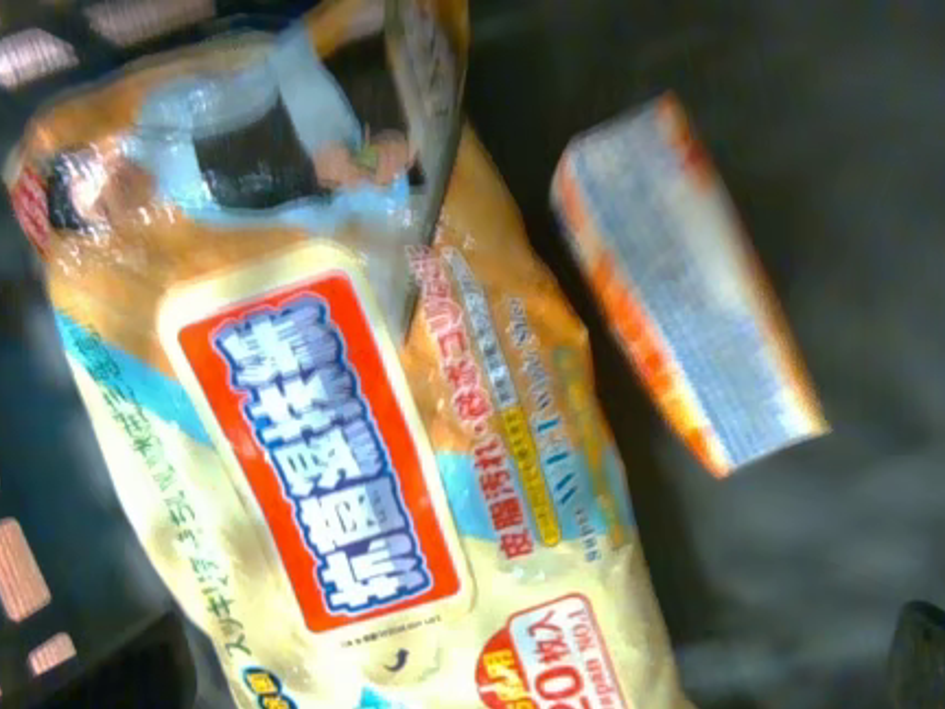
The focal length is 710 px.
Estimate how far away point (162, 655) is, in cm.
8.7
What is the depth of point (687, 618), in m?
0.210
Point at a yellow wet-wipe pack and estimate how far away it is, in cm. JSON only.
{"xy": [322, 331], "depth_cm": 16.1}
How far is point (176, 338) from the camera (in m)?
0.162
